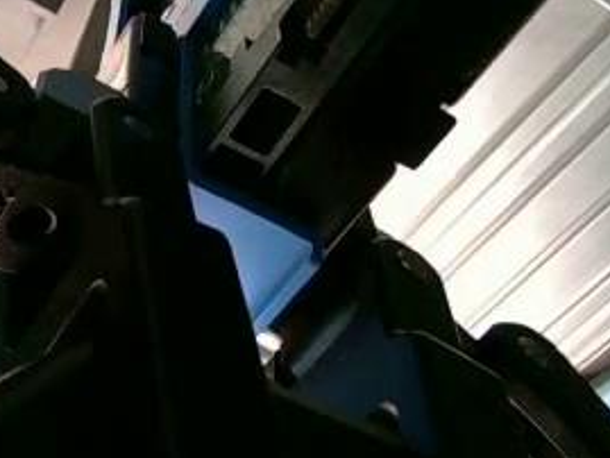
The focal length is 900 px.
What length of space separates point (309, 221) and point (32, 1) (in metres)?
0.325

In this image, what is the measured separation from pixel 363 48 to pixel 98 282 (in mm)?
51

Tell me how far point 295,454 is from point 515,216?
487 mm

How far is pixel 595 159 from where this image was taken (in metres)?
0.537

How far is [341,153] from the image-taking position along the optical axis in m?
0.131

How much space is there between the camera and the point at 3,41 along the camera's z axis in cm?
46.1

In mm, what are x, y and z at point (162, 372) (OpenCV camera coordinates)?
(-13, 13, 80)

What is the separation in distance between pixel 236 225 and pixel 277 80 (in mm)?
22

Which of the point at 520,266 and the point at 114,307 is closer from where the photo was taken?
the point at 114,307

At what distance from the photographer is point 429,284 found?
0.133m

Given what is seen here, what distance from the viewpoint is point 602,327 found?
24.04 inches

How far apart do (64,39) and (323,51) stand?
370mm

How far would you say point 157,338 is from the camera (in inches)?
3.26

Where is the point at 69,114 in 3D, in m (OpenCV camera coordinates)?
(-0.031, -0.015, 0.117)

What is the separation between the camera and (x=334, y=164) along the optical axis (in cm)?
13.2

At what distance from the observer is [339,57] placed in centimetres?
12.5

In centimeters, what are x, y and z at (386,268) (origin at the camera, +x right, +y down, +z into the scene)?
(1.1, 0.5, 13.0)

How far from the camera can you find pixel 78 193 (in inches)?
4.51

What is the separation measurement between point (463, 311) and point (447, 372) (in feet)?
1.643
